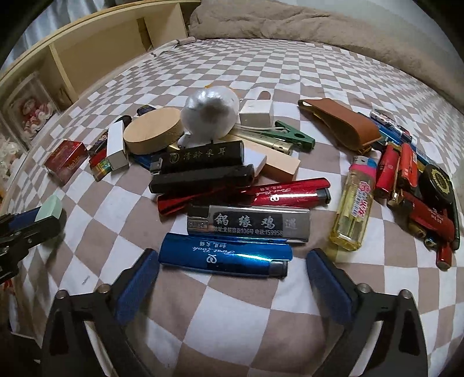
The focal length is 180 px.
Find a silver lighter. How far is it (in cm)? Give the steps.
Position in the image: (264, 221)
Endpoints: (187, 218), (309, 225)
Span in the image = √((309 - 187)² + (225 - 218)²) = 122 px
Actual span ≈ 7.7 cm
Distance from the camera = focal length × actual span / span in the image = 180 × 7.7 / 122 = 11.4 cm
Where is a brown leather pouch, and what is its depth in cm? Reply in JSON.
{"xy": [355, 131], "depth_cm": 12.1}
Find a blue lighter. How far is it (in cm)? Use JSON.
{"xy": [231, 255], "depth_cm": 9.7}
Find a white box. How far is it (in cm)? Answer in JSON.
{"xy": [116, 156], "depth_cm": 13.9}
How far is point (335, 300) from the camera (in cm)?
6.3
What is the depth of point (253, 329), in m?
0.077
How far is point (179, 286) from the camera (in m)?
0.094
